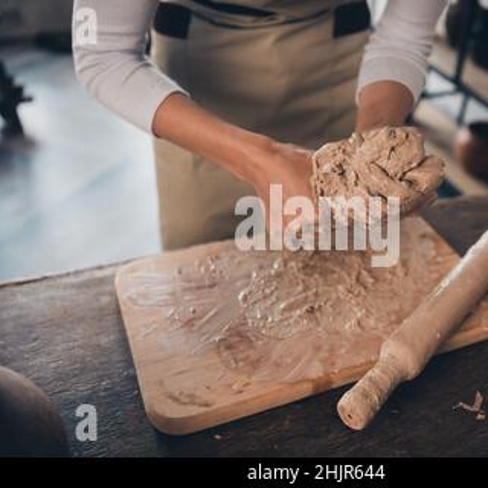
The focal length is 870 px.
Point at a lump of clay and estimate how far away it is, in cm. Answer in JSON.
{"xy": [378, 168], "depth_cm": 104.7}
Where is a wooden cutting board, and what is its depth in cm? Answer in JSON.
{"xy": [272, 322], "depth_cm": 108.8}
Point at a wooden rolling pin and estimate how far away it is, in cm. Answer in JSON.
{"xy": [435, 317], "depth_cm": 104.3}
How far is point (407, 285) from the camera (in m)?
1.153
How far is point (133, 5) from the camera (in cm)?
105.8
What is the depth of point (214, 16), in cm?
128.7
